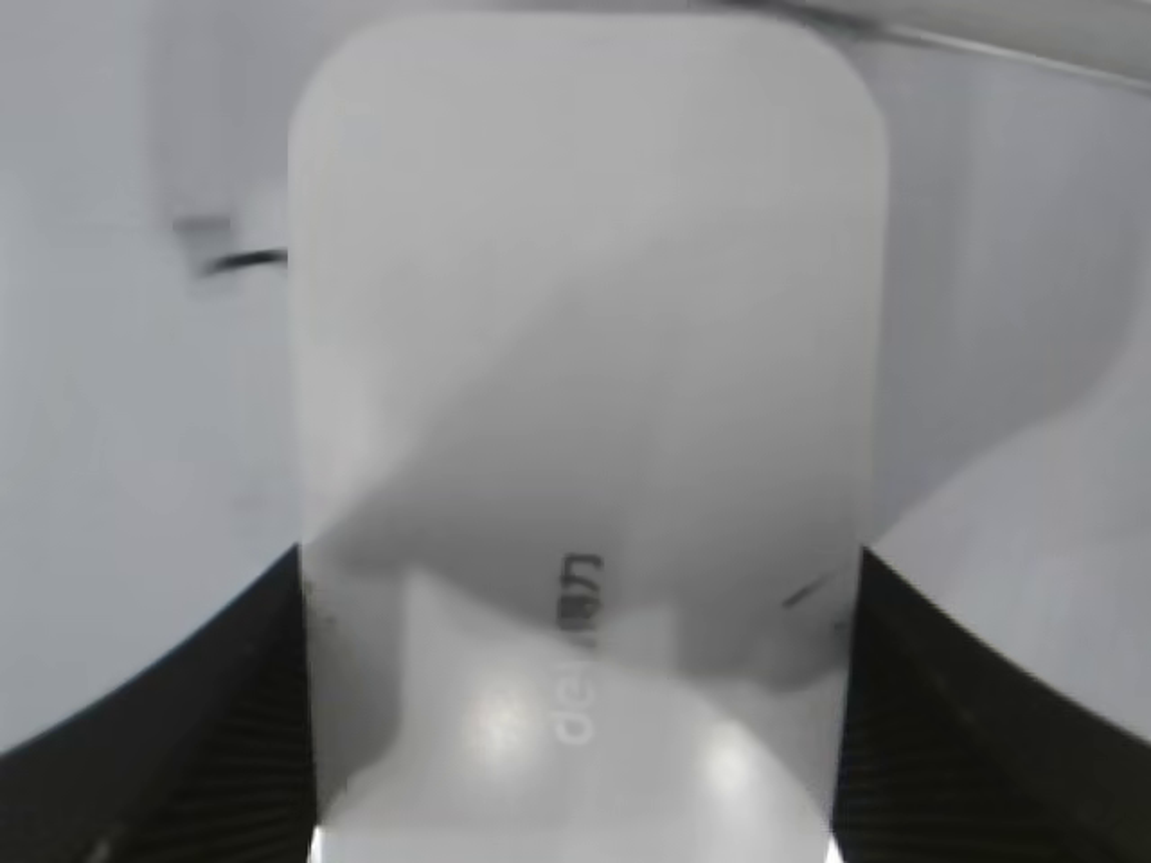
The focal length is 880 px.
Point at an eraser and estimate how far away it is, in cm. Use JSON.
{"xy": [583, 360], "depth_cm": 9.3}
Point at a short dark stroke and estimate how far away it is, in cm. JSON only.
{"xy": [252, 259], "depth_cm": 11.8}
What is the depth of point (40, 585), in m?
0.130
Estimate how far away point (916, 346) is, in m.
0.122
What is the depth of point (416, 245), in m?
0.092
